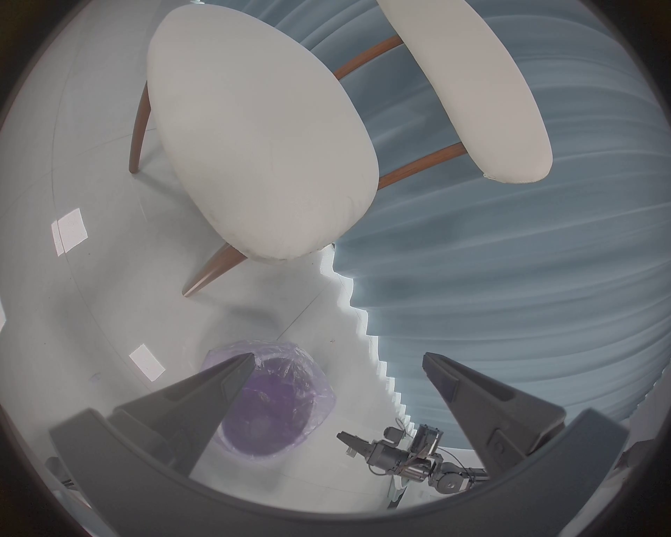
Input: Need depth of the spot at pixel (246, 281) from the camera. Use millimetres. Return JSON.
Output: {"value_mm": 567}
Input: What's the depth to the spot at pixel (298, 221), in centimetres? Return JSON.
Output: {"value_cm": 14.3}
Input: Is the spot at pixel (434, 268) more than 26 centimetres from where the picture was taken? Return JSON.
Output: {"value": true}
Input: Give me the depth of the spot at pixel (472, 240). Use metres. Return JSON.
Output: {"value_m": 0.491}
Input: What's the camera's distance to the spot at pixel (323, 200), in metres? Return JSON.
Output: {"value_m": 0.167}
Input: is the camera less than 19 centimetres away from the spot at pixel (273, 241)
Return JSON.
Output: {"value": true}
